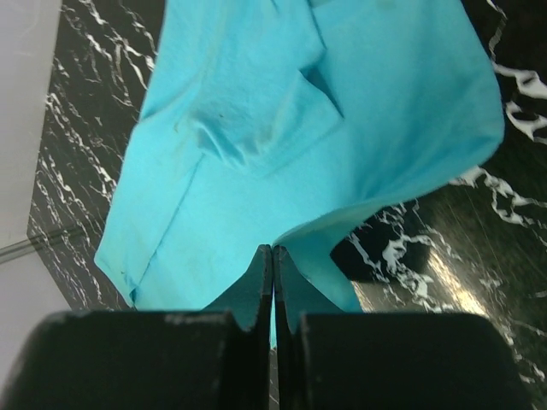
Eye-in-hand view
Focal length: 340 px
[request] The surface at (114,45) from the surface at (359,24), distance?
[reply] 31.4 cm
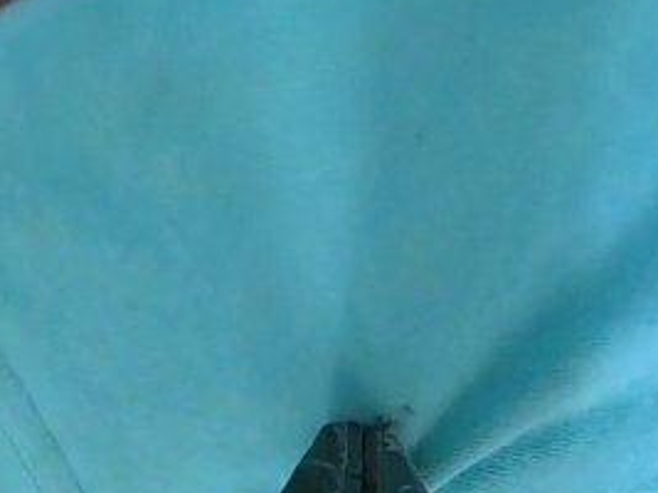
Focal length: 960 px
[request] The surface at (656,457) from the surface at (641,168), distance?
[reply] 4.8 cm
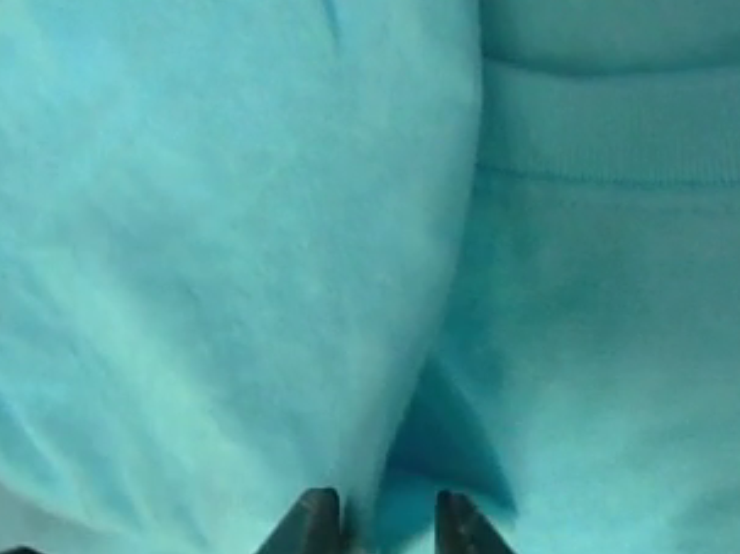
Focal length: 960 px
[request] The surface at (370,267) from the surface at (3,223), distance?
[reply] 8.9 cm
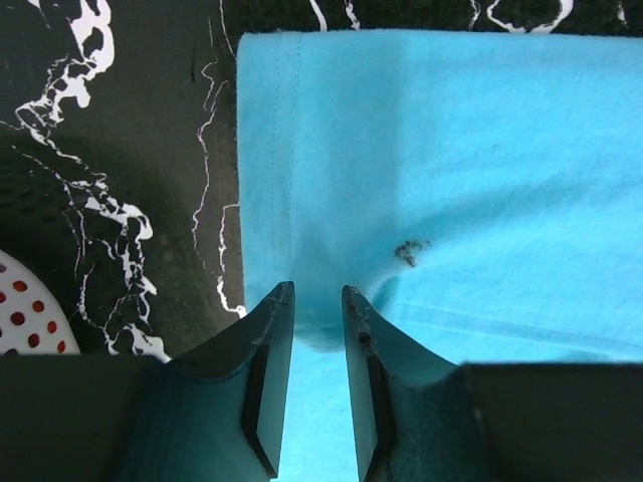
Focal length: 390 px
[request] The surface at (244,182) from the surface at (462,186), distance?
[reply] 8.0 cm
